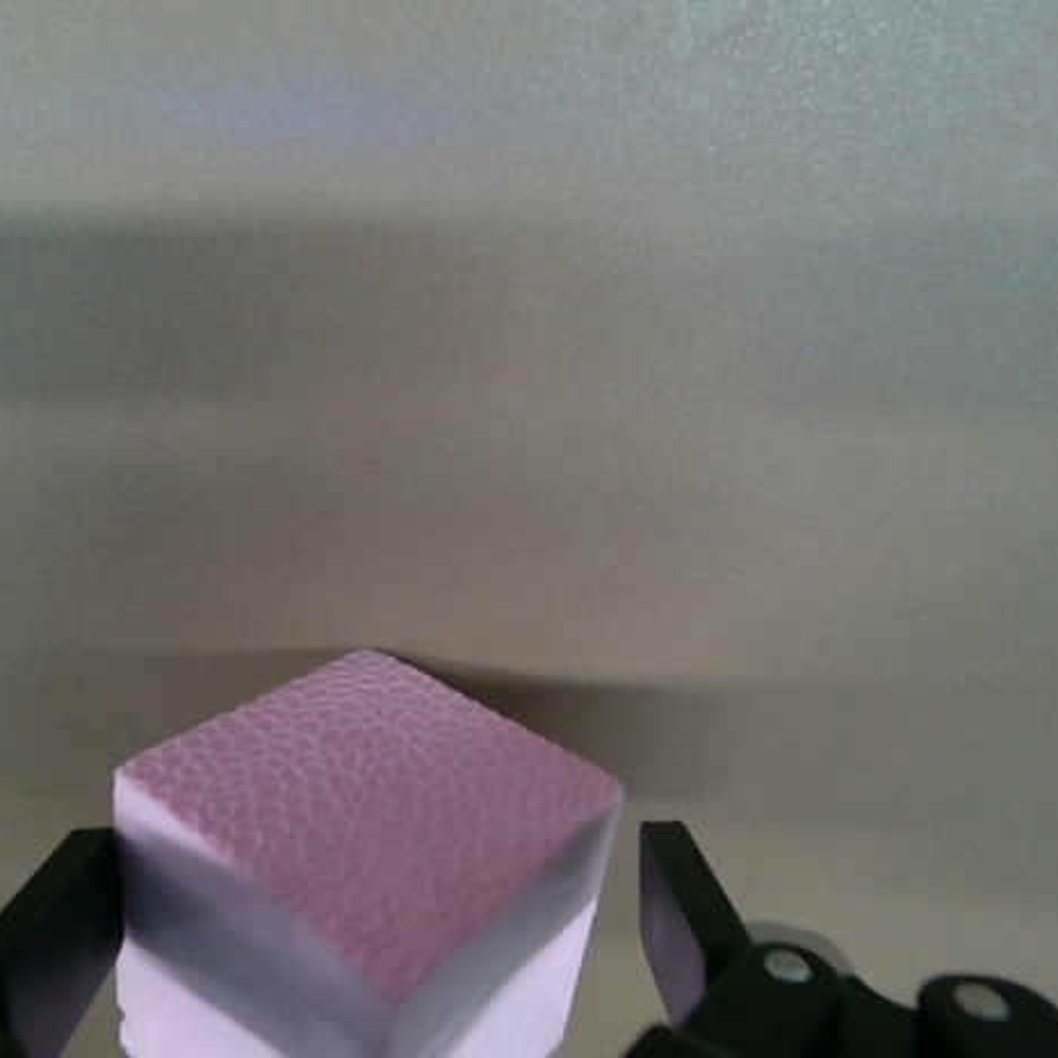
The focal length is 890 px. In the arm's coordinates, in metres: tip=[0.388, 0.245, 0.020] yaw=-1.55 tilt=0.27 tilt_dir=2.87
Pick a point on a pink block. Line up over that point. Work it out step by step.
Pink block: pixel (361, 853)
Where the gripper would land: (397, 753)
Error right in the image ≈ 0.001 m
Error up in the image ≈ 0.022 m, ignoring height (the point only appears below the landing spot because of the viewpoint)
Image right, in the arm's axes = (cos(yaw), sin(yaw)) = (cos(-1.55), sin(-1.55)) = (0.021, -1.000)
Image up, in the arm's axes = (-sin(yaw), cos(yaw)) = (1.000, 0.021)
Move = error right * image right + error up * image up = 0.001 * (0.021, -1.000) + 0.022 * (1.000, 0.021) = (0.022, -0.001) m
New position = tip + move = (0.388, 0.245) + (0.022, -0.001) = (0.410, 0.244) m
Distance to move = sqrt(0.022^2 + (-0.001)^2) = 0.022 m
Lined up already (within 0.02 m)? 0.022 >= 0.02, so no
